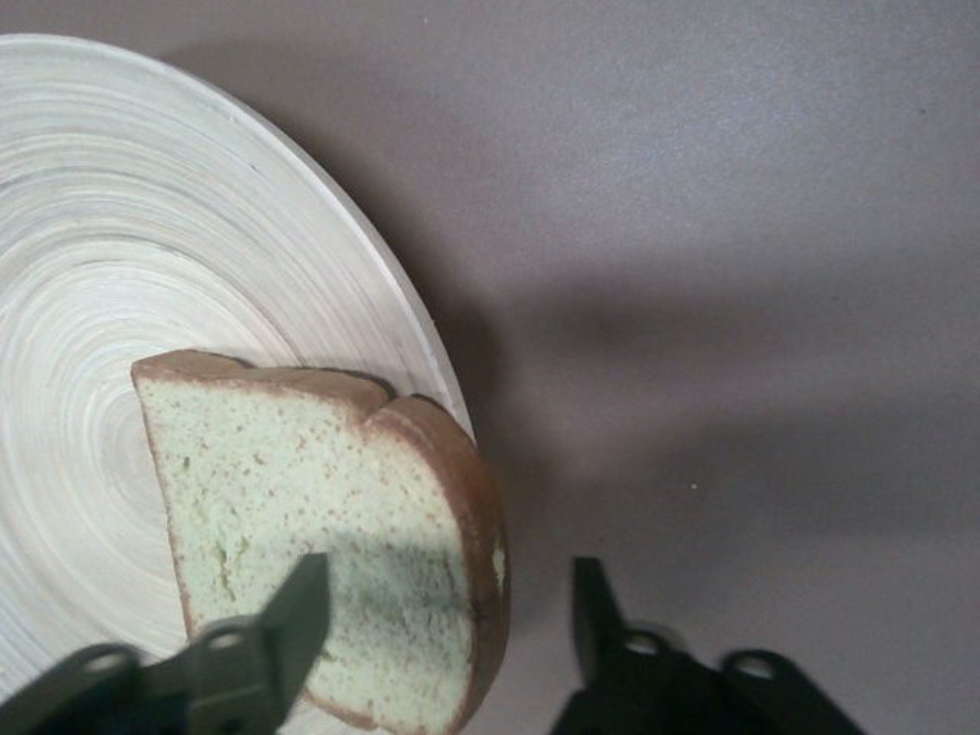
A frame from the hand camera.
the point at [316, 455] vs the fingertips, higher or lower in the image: higher
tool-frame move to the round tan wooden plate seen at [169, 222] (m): left 0.10, then up 0.10, then forward 0.05
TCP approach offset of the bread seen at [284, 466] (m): 0.02
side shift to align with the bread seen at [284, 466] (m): left 0.05
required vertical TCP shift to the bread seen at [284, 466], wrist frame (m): up 0.03
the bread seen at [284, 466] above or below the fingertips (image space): above
